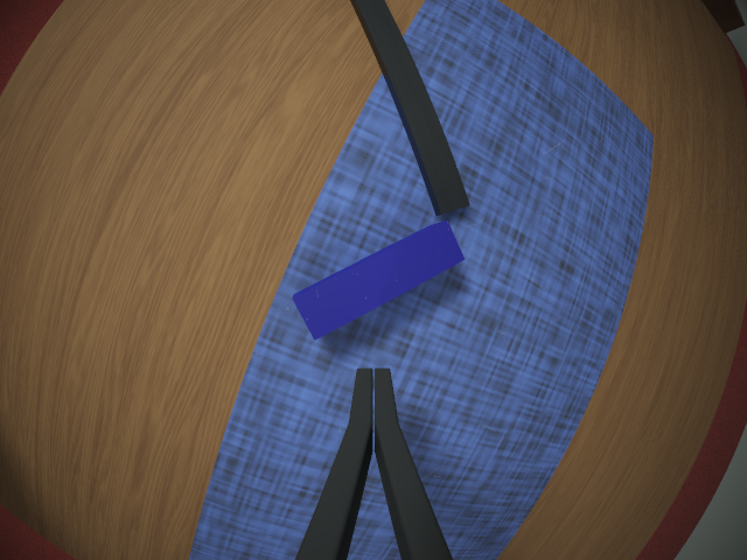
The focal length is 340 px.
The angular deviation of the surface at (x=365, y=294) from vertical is 90 deg.
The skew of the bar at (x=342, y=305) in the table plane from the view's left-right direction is 27 deg.
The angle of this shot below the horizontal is 78 deg.
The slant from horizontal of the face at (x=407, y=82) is 0 deg.
